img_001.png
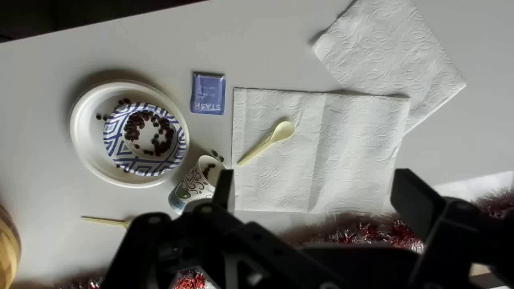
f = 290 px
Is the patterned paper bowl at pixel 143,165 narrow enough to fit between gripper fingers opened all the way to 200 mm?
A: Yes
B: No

A: Yes

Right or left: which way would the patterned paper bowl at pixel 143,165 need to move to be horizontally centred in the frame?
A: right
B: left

A: right

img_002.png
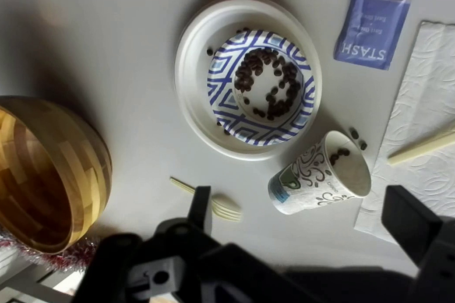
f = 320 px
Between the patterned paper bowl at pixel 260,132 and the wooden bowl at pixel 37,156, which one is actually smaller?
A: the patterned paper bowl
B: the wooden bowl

A: the patterned paper bowl

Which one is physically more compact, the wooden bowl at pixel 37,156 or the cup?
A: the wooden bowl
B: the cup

B: the cup

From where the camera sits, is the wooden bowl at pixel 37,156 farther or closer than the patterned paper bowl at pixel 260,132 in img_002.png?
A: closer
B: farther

B: farther

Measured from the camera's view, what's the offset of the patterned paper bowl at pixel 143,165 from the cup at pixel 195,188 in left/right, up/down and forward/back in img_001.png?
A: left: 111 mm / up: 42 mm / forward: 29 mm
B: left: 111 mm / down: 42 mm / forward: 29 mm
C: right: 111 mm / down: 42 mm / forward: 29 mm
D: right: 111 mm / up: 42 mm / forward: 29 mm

A: left: 111 mm / up: 42 mm / forward: 29 mm

